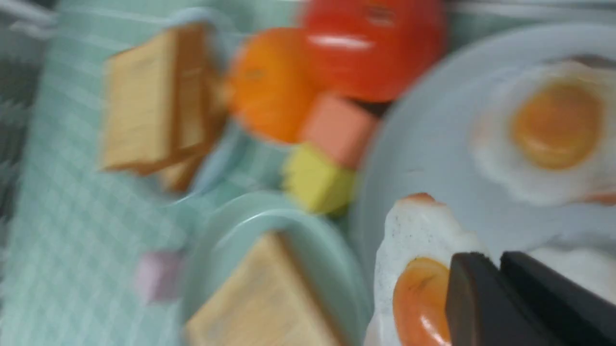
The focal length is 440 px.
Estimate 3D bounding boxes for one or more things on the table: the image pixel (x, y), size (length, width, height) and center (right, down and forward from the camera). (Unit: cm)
1. yellow block: [312, 179], [4.1, 3.6, 3.8], [1.2, 0.5, 29.0] cm

